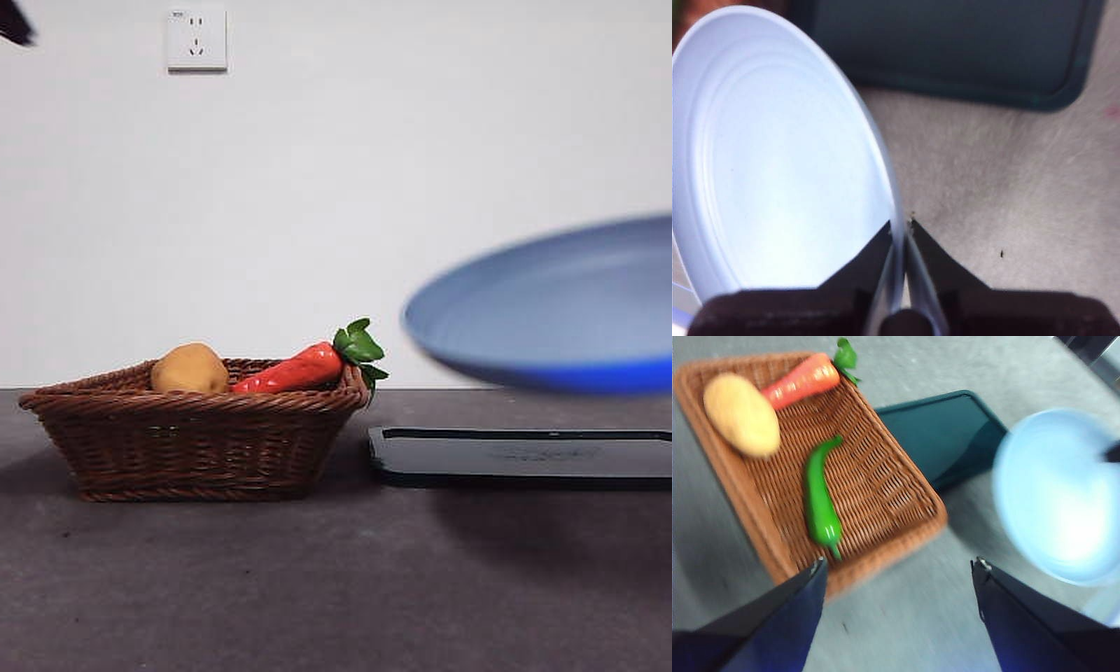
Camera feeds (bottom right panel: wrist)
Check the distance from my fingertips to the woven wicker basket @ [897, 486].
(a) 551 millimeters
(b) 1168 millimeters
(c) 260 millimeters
(c) 260 millimeters
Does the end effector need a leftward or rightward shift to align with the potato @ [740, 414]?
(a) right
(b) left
(b) left
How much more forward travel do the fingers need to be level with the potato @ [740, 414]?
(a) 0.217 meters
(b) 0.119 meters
(a) 0.217 meters
